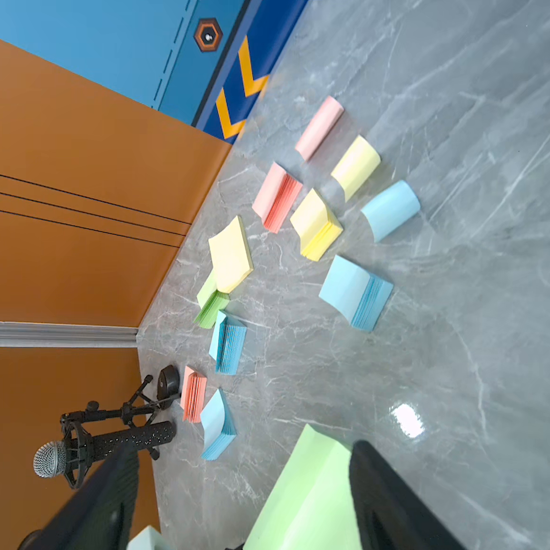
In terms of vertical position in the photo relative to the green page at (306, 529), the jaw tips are further up.
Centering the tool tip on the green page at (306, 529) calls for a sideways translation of 3.5 cm to the right.
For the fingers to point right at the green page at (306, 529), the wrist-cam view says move down.
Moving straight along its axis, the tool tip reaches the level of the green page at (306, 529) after 4.1 cm.
